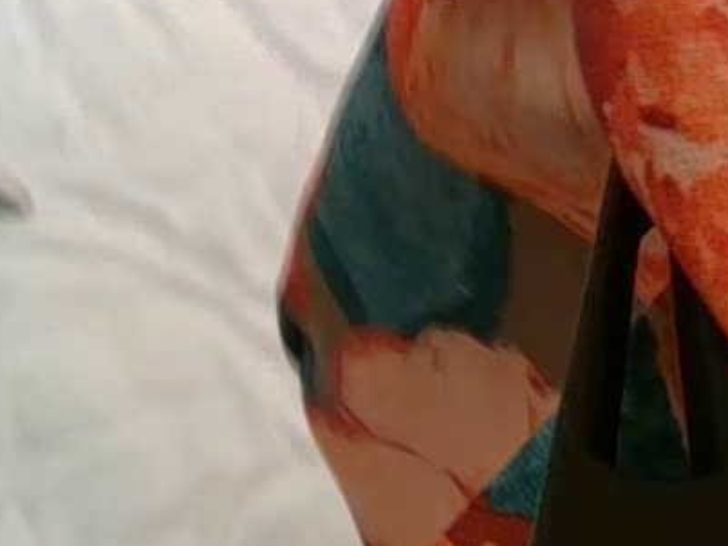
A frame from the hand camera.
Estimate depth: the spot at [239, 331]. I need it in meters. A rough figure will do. 0.70 meters
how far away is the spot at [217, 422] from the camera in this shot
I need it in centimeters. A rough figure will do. 67 centimeters
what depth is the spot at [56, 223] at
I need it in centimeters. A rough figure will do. 74 centimeters
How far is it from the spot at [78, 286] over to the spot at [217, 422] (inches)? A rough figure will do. 5 inches
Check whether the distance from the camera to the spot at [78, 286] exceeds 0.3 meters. Yes
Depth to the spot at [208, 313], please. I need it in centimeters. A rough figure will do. 71 centimeters
